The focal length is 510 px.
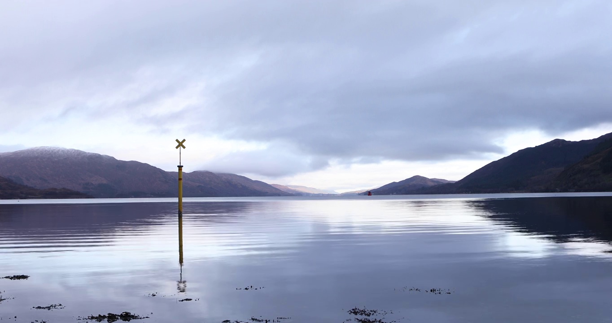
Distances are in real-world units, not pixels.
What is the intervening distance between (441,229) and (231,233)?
20915mm

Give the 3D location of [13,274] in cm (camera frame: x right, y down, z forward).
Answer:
(-1420, 548, 2502)

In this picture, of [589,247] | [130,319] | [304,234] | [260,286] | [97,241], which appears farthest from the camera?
[304,234]

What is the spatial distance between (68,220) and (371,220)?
43594 mm

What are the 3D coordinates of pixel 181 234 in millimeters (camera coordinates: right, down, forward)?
(-9466, 5598, 39281)

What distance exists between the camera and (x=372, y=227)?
57.8 meters

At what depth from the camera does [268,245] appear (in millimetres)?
38031

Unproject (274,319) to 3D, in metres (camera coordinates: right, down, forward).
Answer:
(-0.99, 4.93, 16.06)

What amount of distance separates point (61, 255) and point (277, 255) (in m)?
13.4

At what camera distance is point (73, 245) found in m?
38.2

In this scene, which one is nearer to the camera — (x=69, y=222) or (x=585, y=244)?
(x=585, y=244)

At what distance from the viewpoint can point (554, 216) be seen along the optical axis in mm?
71625

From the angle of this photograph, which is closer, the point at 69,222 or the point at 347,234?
the point at 347,234

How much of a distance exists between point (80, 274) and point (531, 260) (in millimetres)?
23487

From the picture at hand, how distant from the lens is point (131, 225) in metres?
60.7

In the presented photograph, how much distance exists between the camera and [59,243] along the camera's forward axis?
129 ft

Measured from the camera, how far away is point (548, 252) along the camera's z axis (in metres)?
31.8

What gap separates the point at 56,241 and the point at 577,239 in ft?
134

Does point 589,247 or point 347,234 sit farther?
point 347,234

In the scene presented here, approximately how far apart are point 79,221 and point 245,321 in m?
63.7

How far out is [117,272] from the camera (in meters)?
25.2

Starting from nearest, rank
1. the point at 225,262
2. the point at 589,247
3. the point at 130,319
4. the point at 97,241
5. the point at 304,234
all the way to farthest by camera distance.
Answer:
the point at 130,319
the point at 225,262
the point at 589,247
the point at 97,241
the point at 304,234

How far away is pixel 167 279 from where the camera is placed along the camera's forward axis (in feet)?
76.3
